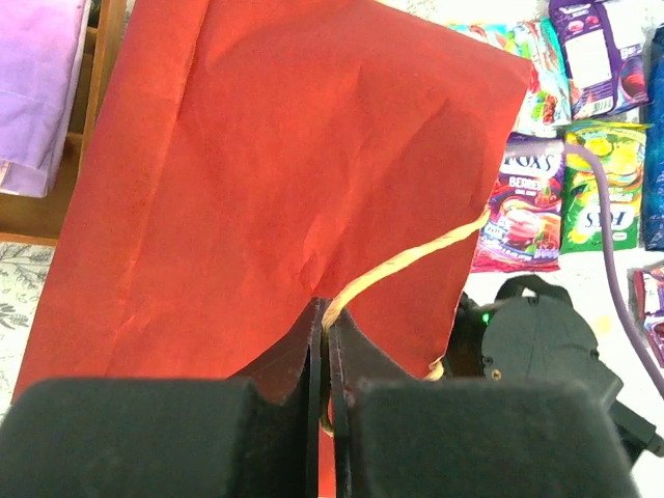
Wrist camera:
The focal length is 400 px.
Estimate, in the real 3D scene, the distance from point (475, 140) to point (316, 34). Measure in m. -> 0.09 m or so.
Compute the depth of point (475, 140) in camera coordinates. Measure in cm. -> Maybe 19 cm.
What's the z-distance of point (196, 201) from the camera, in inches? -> About 8 in.
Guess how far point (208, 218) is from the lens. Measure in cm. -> It's 20 cm away.
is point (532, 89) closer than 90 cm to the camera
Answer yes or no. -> yes
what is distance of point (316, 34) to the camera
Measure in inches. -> Looks like 8 in.
